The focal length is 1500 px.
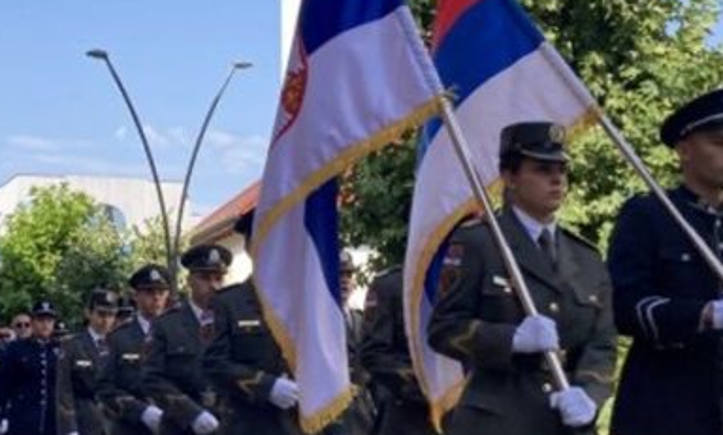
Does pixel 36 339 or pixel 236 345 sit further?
pixel 36 339

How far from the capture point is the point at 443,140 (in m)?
6.54

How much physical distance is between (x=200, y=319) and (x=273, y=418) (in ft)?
6.25

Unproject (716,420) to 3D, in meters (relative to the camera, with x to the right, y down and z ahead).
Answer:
(1.19, 0.69, 5.14)

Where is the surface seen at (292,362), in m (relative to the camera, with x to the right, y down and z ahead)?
(-0.30, 0.63, 6.53)

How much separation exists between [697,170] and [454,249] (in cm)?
99

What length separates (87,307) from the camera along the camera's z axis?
474 inches

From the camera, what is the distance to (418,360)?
20.7 feet

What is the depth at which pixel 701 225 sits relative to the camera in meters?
5.42

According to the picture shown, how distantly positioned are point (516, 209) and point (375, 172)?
20.5m

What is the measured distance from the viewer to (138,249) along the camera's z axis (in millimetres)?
50668

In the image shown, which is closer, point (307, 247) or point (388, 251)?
point (307, 247)

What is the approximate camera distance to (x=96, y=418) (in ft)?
36.6

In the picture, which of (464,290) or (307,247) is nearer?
(464,290)

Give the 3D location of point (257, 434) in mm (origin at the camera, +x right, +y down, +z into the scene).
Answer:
(-485, 1008, 6955)

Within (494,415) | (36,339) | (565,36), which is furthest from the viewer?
(565,36)

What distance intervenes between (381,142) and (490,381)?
156cm

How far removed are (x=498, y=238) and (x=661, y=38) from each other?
2217 centimetres

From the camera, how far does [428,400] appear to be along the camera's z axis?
6.61 meters

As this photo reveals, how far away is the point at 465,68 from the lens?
665cm

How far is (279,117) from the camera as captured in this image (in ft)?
22.0

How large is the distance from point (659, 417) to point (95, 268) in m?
39.9

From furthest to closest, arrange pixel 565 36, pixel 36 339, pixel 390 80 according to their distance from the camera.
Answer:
1. pixel 565 36
2. pixel 36 339
3. pixel 390 80
